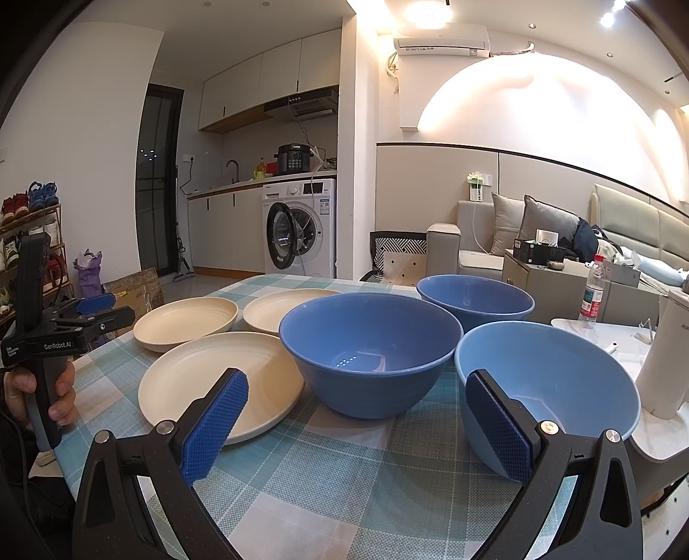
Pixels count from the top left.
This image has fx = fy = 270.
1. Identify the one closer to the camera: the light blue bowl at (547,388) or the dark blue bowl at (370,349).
The light blue bowl.
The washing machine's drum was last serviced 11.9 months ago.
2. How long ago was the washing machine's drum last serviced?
11.9 months ago
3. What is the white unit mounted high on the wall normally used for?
It is an air conditioner, used to cool or heat the air in a room.
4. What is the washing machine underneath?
The washing machine is under the kitchen counter.
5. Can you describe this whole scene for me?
A table with a checked cloth holds cream plates and blue bowls, with gripper jaws in the foreground and a hand holding another black device at the left. Behind it is a small kitchen area with cabinets and a front-loading washing machine. To the right is a sitting area with cushions, a wall-mounted air conditioner and a glowing arch of light on the wall.
